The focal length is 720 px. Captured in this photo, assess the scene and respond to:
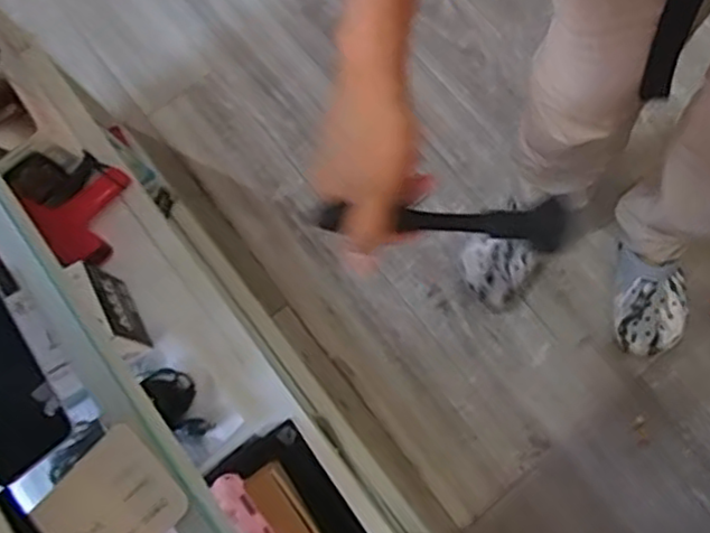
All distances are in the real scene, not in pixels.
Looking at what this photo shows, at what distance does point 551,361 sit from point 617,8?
2.128 ft

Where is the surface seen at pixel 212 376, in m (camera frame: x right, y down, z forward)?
(-0.171, 0.133, 0.922)

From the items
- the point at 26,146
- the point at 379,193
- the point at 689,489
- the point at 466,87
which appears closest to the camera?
the point at 379,193

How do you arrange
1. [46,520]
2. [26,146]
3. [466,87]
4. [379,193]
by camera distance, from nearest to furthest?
1. [379,193]
2. [46,520]
3. [26,146]
4. [466,87]

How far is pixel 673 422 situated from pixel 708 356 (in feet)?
0.39

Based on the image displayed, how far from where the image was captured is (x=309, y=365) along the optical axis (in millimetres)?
1191

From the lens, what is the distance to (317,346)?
1.20 m

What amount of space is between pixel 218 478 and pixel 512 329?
1.770 ft

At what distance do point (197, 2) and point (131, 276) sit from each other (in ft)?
2.26

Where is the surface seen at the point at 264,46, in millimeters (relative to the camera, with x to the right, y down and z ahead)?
(-167, -415, 1364)

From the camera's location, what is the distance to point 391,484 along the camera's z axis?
3.626 feet

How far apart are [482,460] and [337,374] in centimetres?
26.4

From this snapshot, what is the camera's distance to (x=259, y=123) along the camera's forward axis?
1315 mm

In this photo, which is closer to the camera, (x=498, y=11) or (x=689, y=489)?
(x=689, y=489)

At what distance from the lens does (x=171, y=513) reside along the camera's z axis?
56.3cm

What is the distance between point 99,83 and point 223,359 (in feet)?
2.20

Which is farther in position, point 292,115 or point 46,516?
point 292,115

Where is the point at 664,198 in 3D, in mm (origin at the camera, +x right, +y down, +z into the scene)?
(436, -95, 960)

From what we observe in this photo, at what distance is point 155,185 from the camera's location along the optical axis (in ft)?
4.12

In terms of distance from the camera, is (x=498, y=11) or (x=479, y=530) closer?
(x=479, y=530)

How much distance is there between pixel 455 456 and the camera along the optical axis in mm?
1109

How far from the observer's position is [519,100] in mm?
1255

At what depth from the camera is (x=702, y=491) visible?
1042mm
